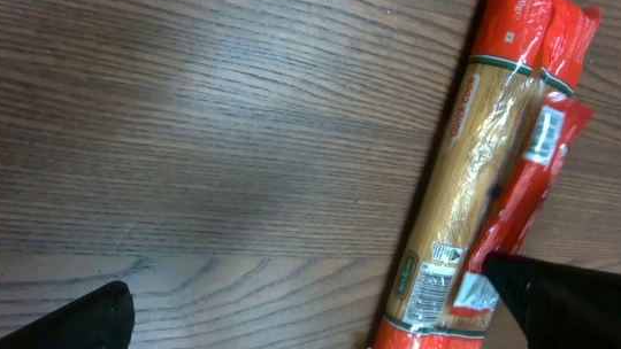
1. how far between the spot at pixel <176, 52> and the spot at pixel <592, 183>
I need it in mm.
Close to 344 mm.
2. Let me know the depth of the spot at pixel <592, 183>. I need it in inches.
Roughly 12.4 in.
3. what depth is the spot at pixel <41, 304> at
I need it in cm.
I'd estimate 19.5 cm.
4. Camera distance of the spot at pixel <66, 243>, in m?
Around 0.191 m.
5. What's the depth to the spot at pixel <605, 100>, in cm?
That's 29.6 cm.
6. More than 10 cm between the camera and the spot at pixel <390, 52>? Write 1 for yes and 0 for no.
1
